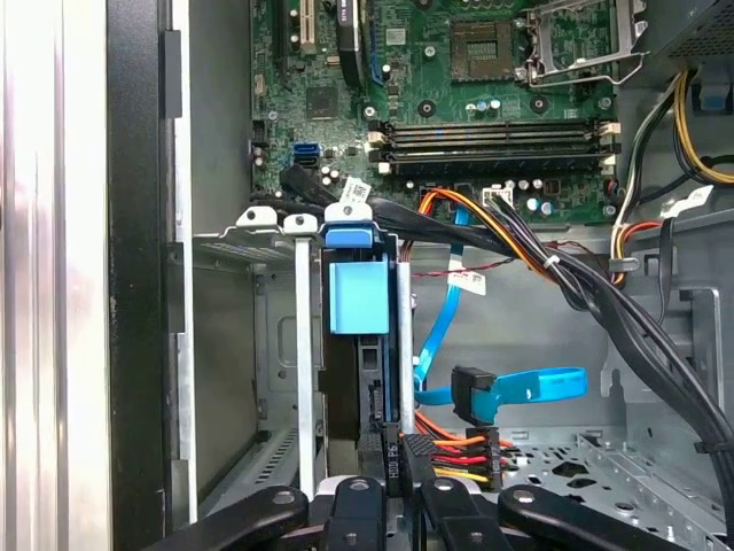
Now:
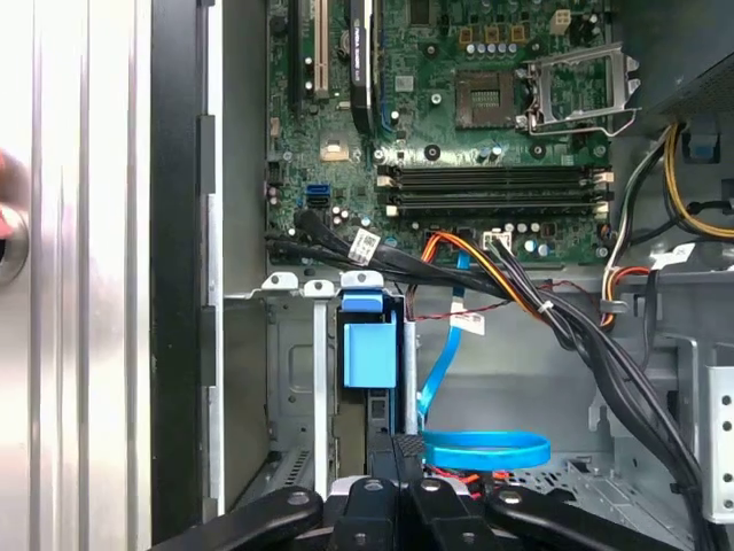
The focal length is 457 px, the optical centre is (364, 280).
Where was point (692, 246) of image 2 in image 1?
[710, 188]
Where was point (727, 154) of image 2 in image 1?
out of view
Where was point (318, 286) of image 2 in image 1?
[299, 221]
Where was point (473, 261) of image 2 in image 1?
[472, 217]
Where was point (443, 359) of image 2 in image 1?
[441, 320]
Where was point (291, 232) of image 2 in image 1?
[278, 194]
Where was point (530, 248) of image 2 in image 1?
[533, 206]
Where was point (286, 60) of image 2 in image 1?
[270, 13]
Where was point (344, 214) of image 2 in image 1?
[334, 174]
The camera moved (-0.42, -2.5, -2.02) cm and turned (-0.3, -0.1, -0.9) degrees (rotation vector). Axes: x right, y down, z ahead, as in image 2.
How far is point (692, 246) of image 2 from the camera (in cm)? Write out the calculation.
In image 1: (710, 188)
Lens distortion: small
Corrected for the turn = (710, 188) rotated by (0.3, 0.1, 0.9) degrees = (713, 191)
Parallax in y = 191 - 246 = -55 px
Pixels from centre = 191 - 280 = -89 px
Depth = (focal length * move down - pixels from centre * move ahead) / parallax = (457 * (-2.5) - (-89) * (-2.02)) / (-55) = (-1142.5 - 179.78) / (-55) = -1322.28 / (-55) = 24.0 cm
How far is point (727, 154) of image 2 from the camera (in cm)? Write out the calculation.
In image 1: out of view, so can't triangulate
Depth by eye: about 32.4 cm
